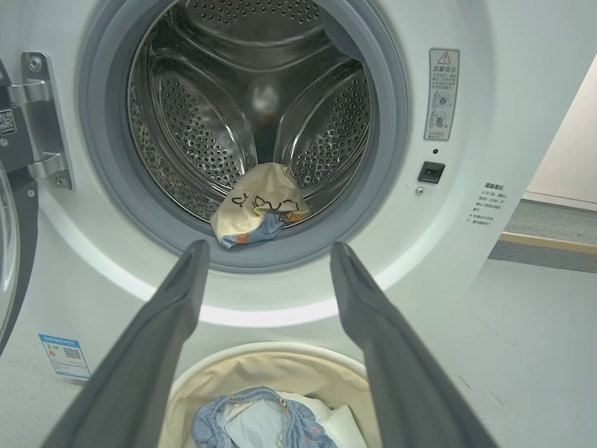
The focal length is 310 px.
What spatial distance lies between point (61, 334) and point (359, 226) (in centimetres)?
47.0

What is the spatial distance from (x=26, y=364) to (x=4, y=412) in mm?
93

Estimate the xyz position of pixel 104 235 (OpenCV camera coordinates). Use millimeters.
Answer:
(-243, 15, 365)

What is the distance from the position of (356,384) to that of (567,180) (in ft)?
5.233

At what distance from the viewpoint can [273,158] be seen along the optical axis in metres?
0.694

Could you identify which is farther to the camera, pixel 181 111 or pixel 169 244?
pixel 181 111

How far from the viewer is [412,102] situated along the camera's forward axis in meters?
0.294

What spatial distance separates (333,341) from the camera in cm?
44.1

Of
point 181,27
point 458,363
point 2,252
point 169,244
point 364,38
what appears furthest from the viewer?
point 458,363

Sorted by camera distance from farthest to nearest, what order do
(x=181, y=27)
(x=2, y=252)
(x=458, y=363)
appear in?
(x=458, y=363)
(x=181, y=27)
(x=2, y=252)

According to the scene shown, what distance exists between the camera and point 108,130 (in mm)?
302

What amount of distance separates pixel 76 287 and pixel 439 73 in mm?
492

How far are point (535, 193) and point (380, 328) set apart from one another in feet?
5.806

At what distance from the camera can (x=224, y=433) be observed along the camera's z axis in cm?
35.3

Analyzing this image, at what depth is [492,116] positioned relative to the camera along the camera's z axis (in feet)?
0.933

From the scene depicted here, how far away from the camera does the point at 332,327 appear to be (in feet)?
1.397

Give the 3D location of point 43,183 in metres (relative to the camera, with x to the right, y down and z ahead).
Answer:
(-0.289, -0.045, 0.320)

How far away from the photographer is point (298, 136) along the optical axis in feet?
2.212

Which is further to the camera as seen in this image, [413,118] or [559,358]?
[559,358]

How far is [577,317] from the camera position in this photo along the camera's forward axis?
95.4 cm

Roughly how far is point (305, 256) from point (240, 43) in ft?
1.466

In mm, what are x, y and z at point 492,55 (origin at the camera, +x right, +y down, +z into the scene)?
(165, -144, 259)

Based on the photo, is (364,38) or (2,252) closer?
(2,252)
